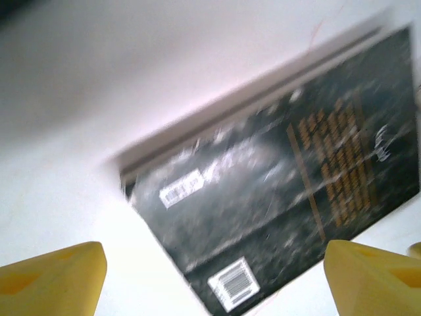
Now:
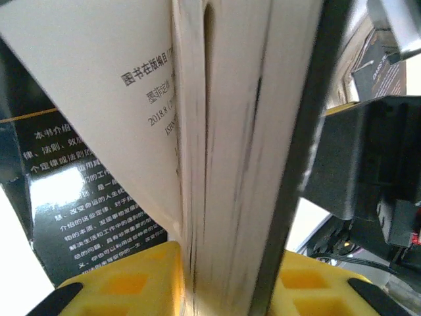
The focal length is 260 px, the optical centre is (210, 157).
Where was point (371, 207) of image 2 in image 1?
out of view
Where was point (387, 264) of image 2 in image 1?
out of view
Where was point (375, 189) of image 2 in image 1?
out of view
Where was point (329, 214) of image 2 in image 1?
out of view
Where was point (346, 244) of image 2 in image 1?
out of view
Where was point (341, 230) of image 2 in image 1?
out of view
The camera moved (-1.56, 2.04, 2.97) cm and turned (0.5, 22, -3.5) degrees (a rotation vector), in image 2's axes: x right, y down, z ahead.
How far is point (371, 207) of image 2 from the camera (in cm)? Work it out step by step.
Match in image 1: out of view, so can't triangulate
Estimated depth ≈ 13.1 cm
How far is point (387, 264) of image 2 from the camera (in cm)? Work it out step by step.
Match in image 1: out of view, so can't triangulate
Estimated depth ≈ 32.0 cm
